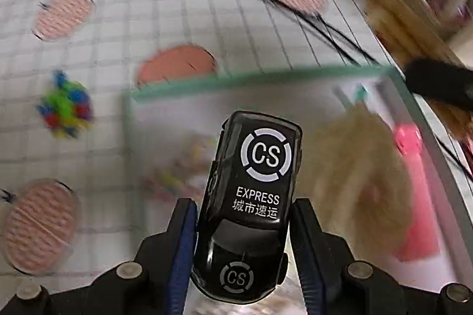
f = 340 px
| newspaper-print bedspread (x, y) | newspaper-print bedspread not visible |
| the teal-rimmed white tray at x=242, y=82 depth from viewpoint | 25 centimeters |
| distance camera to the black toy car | 10 centimeters |
